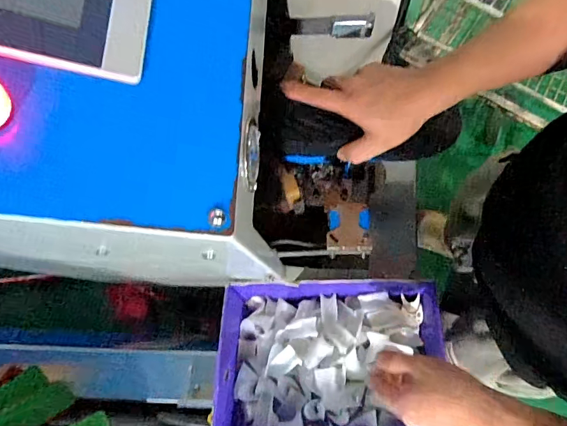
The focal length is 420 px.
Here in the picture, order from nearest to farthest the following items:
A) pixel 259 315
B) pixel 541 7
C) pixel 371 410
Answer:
pixel 541 7 → pixel 371 410 → pixel 259 315

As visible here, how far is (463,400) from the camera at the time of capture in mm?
409

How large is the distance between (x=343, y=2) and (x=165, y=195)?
1.07 m

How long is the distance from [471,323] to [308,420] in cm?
28.8

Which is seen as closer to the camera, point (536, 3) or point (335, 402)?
point (536, 3)

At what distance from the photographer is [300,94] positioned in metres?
0.48

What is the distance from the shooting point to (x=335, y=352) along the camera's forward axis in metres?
0.63

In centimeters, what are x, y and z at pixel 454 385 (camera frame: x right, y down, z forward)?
(17.7, 17.8, 41.9)

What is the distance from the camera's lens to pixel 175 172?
0.26 metres

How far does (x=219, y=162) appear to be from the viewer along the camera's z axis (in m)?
0.27

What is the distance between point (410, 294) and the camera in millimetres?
676

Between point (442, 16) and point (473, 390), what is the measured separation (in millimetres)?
1271

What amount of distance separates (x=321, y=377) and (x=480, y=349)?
0.24 m

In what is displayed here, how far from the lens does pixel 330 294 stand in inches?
27.09

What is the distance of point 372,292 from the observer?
2.214ft

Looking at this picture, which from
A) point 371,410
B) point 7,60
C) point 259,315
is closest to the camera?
point 7,60

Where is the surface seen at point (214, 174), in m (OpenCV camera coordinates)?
(-0.043, -0.025, 0.271)

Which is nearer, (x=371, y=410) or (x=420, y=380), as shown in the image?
(x=420, y=380)

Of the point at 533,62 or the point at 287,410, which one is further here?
the point at 287,410

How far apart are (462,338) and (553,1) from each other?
474mm

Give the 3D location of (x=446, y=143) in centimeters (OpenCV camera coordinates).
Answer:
(20.8, -8.8, 51.3)

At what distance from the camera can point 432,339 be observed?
0.66 meters

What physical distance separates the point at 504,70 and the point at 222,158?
334 mm
